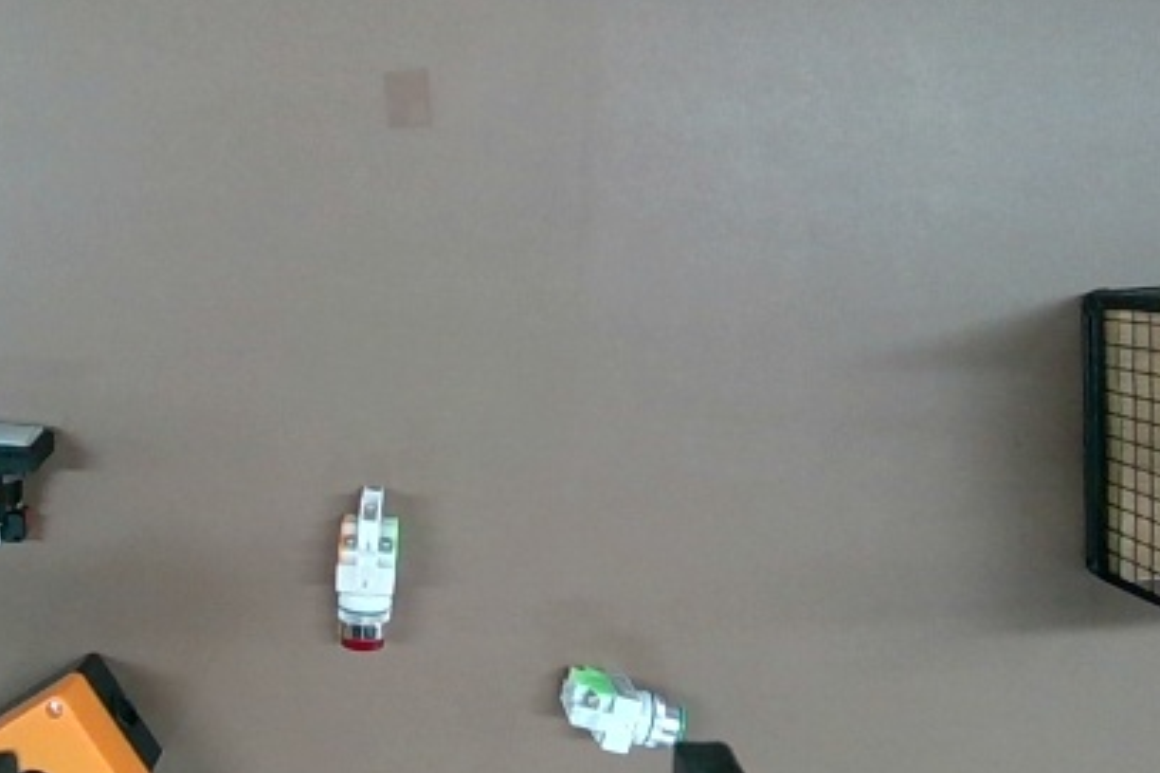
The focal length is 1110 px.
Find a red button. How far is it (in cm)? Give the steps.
Position in the image: (368, 569)
Opposite edges: (361, 650), (372, 488)
Size in the image = √((372 − 361)² + (650 − 488)²) = 162 px
Actual size ≈ 8.4 cm
Depth = focal length × actual size / size in the image = 1110 × 8.4 / 162 = 57.6 cm
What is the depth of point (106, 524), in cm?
59.7
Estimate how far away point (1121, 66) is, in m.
0.579
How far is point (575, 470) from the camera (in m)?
0.597
